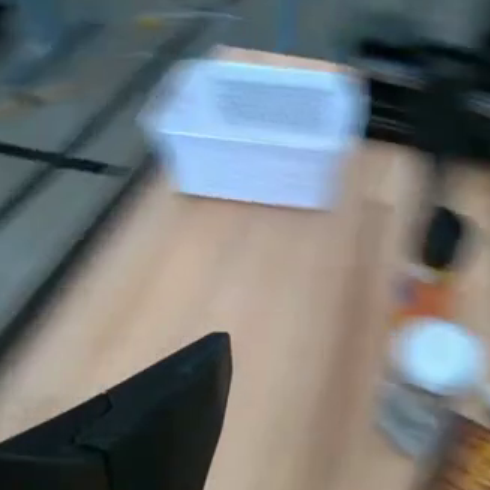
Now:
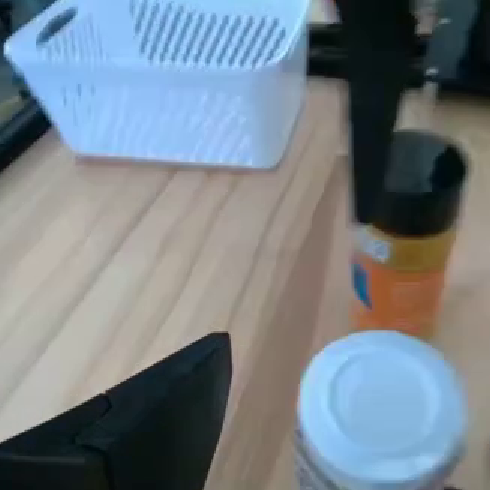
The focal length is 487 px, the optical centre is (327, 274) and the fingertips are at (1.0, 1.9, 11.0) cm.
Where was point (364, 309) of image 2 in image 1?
[409, 310]
